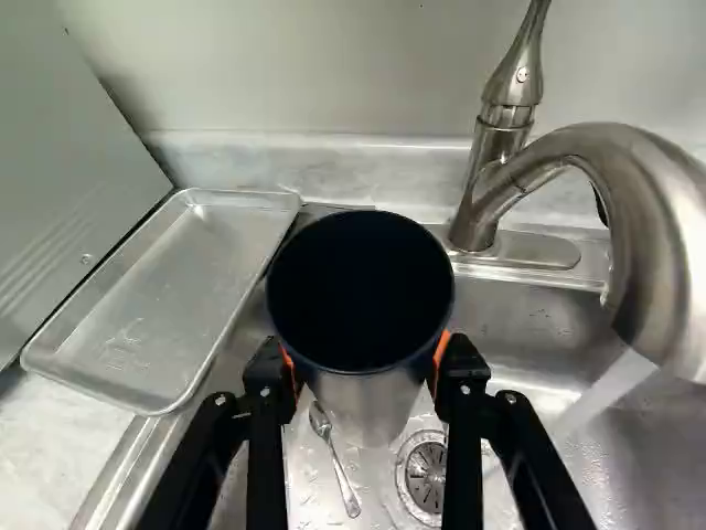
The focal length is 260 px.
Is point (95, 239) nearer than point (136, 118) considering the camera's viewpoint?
Yes

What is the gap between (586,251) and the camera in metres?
0.330

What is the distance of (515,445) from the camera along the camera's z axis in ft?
0.336

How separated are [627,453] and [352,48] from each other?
24.65 inches

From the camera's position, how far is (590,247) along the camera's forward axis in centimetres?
33.3

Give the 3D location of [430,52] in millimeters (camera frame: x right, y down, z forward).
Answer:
(74, -245, 286)

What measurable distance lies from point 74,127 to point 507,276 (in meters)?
0.552

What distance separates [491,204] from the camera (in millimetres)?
252

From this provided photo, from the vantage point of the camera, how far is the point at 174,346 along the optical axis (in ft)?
0.982

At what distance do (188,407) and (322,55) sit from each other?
1.367 ft

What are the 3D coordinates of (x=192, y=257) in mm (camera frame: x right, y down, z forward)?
(-251, -26, 386)

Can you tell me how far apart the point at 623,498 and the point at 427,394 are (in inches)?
10.74

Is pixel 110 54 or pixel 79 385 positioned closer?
pixel 79 385

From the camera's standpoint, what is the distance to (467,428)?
10.5 cm

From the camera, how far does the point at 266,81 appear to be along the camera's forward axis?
1.128ft

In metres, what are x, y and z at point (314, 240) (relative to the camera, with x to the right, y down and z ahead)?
(-0.024, -0.017, 0.130)

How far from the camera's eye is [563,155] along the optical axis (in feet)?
0.477

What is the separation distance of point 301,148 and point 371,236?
12.23 inches

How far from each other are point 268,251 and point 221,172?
0.180m

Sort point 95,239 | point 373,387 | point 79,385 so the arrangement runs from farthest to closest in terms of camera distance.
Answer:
point 95,239, point 79,385, point 373,387

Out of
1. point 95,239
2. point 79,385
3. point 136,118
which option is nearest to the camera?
point 79,385

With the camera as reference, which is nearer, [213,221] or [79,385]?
[79,385]

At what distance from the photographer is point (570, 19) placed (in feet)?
0.805
